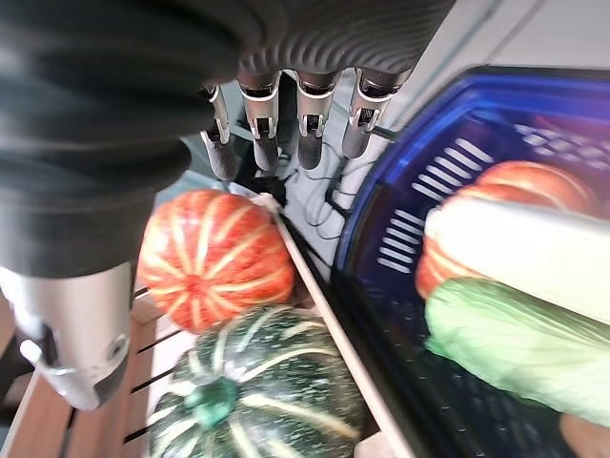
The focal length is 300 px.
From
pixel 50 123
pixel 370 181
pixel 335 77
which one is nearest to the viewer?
pixel 50 123

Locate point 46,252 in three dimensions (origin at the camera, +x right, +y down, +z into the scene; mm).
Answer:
(-43, 1, 54)

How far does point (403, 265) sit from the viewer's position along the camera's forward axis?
1.467 feet

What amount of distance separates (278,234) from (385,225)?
153mm

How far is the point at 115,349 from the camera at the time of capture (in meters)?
0.07

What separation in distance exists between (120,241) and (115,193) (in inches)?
0.47

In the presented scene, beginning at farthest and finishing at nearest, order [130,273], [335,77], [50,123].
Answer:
[335,77]
[130,273]
[50,123]

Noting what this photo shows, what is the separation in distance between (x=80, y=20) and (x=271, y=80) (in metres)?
0.09

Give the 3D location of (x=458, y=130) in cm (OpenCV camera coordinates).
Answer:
(20.7, -13.9, 37.1)

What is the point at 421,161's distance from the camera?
396 millimetres

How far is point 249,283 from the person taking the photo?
1.247ft

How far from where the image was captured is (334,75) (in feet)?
0.36

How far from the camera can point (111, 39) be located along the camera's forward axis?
4.1 cm

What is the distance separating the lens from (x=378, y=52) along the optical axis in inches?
3.24

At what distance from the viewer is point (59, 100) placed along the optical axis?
0.04m

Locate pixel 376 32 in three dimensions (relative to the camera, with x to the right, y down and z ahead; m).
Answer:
(0.021, -0.052, 0.075)

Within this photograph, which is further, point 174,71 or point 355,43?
point 355,43

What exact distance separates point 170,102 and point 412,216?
42.4 centimetres

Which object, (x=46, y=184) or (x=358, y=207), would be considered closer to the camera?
(x=46, y=184)

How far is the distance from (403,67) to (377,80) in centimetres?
2.1

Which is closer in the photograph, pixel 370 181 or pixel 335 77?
pixel 335 77

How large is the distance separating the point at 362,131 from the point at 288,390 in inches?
8.10

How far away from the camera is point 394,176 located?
1.321 ft
